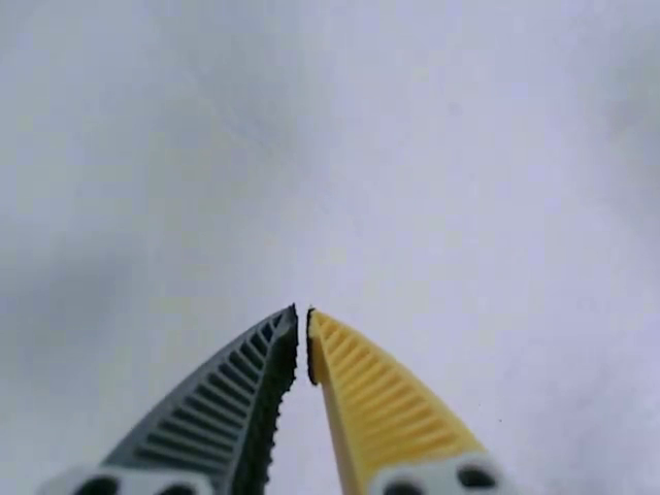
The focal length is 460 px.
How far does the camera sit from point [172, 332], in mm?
Approximately 222 millimeters.

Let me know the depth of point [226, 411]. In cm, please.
About 9.4 centimeters.

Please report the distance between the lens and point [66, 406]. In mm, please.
Its depth is about 215 millimeters.

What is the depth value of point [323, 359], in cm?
11.7 centimeters, roughly.

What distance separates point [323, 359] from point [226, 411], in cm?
3.1 centimeters

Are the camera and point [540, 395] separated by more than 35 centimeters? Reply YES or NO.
NO

